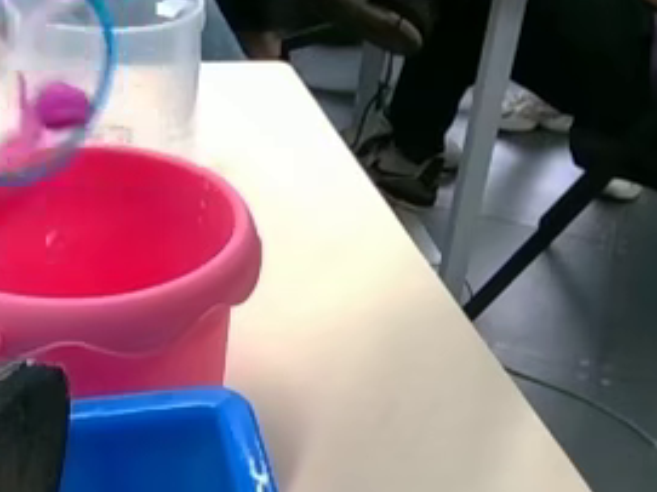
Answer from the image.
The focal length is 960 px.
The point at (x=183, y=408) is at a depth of 9 in.
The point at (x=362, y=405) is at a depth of 14 in.
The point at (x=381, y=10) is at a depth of 56 in.
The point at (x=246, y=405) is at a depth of 10 in.
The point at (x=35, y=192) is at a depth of 13 in.
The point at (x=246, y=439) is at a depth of 9 in.
